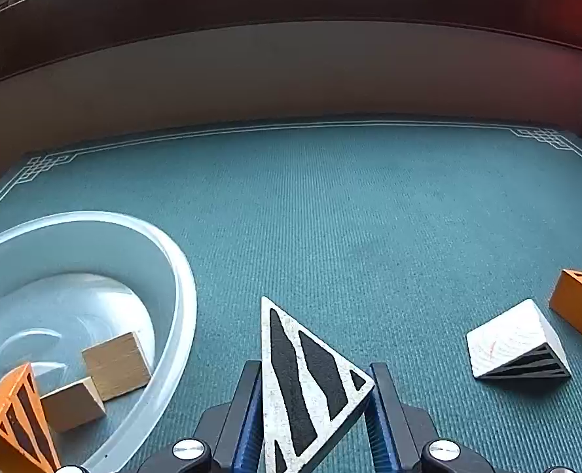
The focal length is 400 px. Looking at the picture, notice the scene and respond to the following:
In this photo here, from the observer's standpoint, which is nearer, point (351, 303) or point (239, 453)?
point (239, 453)

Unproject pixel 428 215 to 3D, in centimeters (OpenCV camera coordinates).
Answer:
(10.3, -1.7, 29.0)

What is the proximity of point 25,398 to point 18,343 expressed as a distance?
0.296ft

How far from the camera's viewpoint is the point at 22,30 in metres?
0.43

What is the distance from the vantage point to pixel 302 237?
27.4 cm

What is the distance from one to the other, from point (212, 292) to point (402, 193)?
6.83 inches

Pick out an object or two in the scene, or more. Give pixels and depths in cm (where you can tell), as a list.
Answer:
- orange striped wedge (18,427): 11.7 cm
- clear plastic bowl (181,296)

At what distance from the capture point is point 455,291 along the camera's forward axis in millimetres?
223

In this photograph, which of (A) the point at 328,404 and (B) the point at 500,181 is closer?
(A) the point at 328,404

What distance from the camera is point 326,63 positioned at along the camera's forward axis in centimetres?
48.0

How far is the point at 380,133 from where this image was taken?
0.42m

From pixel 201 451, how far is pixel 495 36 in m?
0.58

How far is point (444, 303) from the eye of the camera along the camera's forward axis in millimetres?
216

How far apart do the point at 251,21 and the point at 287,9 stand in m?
0.05

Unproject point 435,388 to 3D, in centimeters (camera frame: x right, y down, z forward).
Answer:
(6.8, 7.1, 17.1)

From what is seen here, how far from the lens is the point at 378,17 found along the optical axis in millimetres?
448

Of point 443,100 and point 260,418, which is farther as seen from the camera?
point 443,100

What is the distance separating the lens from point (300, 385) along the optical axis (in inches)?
3.69
